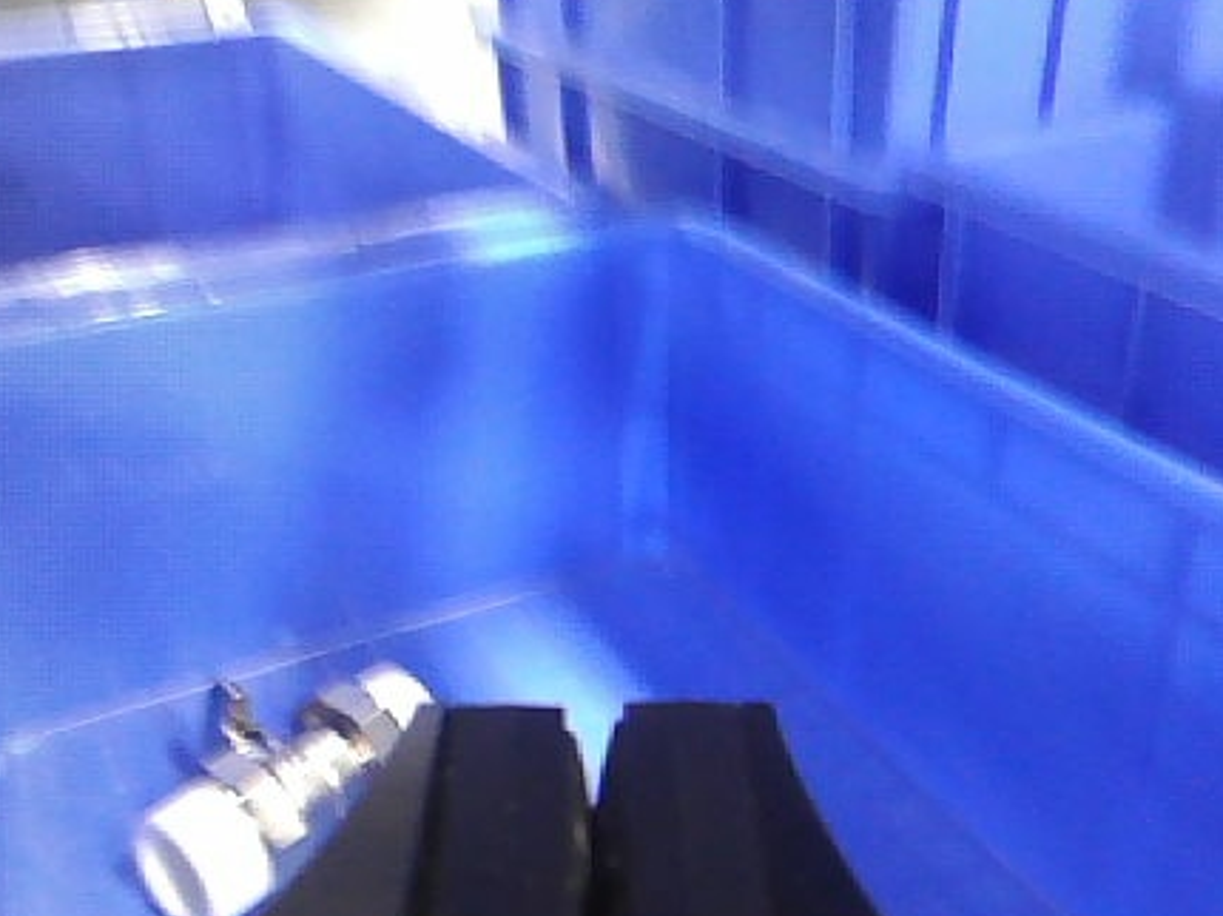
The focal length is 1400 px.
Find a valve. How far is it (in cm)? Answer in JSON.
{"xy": [274, 795], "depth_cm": 45.5}
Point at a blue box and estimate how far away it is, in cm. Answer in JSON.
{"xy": [1170, 544], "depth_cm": 36.9}
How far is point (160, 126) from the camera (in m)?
0.937
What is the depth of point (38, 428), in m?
0.468
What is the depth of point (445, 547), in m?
0.565
